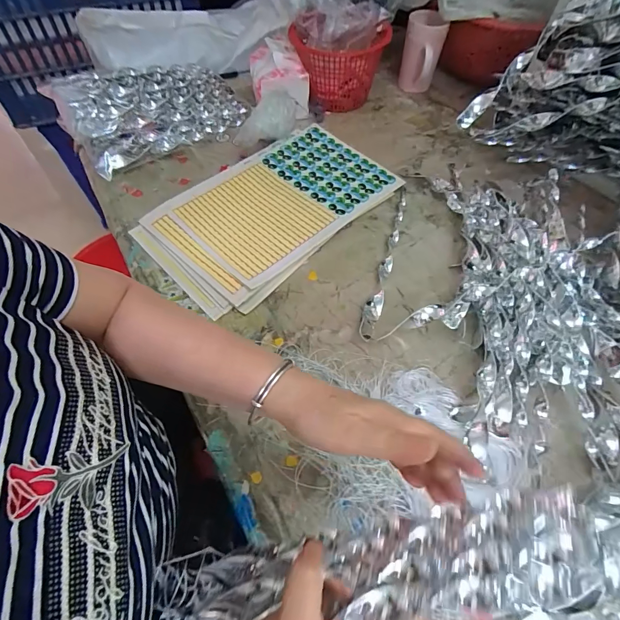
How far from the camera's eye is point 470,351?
18.45 inches

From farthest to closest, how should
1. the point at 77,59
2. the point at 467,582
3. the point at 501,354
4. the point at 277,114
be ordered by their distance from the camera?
the point at 77,59
the point at 277,114
the point at 501,354
the point at 467,582

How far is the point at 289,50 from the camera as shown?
69.3cm

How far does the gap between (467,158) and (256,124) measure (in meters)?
0.376

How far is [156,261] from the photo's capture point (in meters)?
0.540

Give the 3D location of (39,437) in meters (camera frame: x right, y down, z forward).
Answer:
(-0.160, 0.076, 0.222)

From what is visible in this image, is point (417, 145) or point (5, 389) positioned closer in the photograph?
point (5, 389)

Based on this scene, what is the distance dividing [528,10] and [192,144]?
0.648 meters

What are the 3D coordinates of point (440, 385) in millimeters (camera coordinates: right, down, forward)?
(153, 88, 440)

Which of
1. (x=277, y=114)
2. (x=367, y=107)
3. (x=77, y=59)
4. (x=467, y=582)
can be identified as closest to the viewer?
(x=467, y=582)

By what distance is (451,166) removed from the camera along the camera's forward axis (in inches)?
26.02

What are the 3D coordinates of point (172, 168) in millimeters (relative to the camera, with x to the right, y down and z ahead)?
(-241, -249, 657)

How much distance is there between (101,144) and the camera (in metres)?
0.632

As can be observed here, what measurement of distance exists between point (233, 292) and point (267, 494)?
0.812ft

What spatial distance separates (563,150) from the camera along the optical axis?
0.629 metres

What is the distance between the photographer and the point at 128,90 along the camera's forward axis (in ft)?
2.151

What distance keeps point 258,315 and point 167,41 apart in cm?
66.6

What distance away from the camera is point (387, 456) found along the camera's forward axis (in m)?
0.237

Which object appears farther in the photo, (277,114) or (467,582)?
(277,114)

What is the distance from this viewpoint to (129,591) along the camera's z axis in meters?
0.236

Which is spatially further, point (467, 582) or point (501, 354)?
point (501, 354)

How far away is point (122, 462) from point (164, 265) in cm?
32.8

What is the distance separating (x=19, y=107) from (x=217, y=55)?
63.9cm
